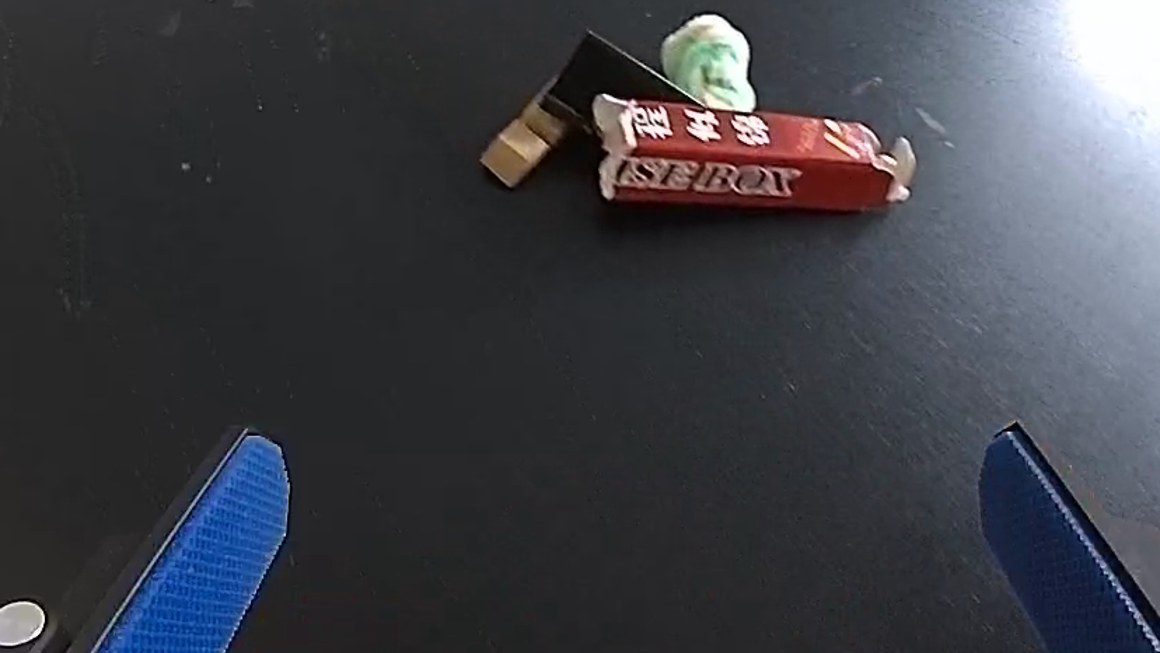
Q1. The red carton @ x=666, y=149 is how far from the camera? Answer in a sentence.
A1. The camera sees the red carton @ x=666, y=149 at a depth of 222 mm.

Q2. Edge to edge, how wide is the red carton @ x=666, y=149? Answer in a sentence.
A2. The real-world width of the red carton @ x=666, y=149 is close to 25 mm.

